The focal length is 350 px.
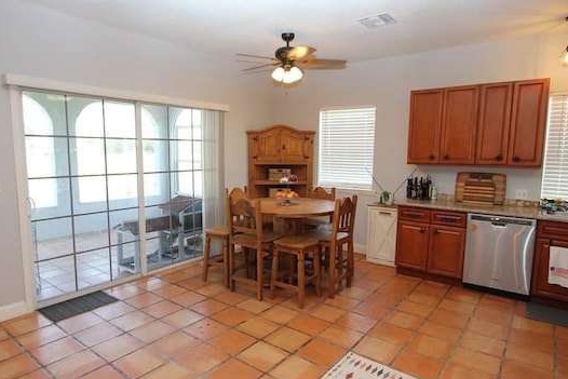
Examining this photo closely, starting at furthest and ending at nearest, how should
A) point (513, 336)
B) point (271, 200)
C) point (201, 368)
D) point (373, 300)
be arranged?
point (271, 200)
point (373, 300)
point (513, 336)
point (201, 368)

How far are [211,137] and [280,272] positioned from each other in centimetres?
209

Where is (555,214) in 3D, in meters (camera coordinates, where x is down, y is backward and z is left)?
(0.24, -3.46, -2.63)

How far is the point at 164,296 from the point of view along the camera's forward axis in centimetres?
352

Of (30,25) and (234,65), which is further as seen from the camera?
(234,65)

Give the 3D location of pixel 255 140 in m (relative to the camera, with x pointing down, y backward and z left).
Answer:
(-0.72, -5.13, 0.43)

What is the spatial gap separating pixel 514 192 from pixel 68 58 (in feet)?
15.9

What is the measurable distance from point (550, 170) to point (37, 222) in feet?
17.1

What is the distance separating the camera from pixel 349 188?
520 centimetres

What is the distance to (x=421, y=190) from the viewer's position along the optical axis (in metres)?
4.45

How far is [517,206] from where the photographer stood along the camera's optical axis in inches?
155

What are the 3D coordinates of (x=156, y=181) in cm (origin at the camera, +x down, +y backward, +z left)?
(-9, -409, 152)

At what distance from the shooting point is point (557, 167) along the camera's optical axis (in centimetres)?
380

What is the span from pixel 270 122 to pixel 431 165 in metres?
2.51

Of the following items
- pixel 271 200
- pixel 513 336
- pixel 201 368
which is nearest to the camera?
pixel 201 368

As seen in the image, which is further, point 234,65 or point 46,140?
point 234,65

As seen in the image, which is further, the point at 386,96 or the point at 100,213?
the point at 386,96

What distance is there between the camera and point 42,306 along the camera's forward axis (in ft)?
10.5

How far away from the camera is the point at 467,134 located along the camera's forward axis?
398 cm

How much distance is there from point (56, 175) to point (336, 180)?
362 centimetres

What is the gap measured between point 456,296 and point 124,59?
14.0 feet

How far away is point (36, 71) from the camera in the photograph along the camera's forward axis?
2.98 metres

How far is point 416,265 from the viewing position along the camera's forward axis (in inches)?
162
